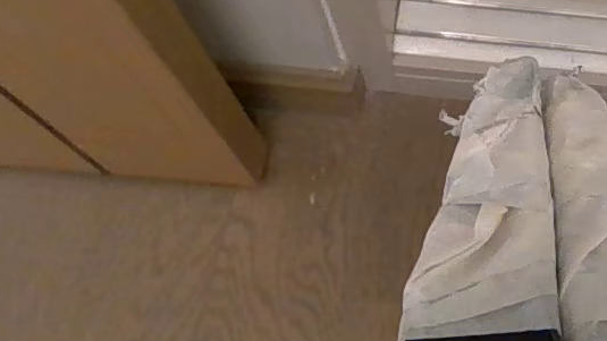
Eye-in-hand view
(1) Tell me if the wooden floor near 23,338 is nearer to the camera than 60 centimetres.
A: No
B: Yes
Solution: A
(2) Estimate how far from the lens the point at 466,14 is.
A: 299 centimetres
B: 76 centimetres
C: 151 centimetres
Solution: B
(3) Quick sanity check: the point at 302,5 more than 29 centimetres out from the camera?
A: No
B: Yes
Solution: B
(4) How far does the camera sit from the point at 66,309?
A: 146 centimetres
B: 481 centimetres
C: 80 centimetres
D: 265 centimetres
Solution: C
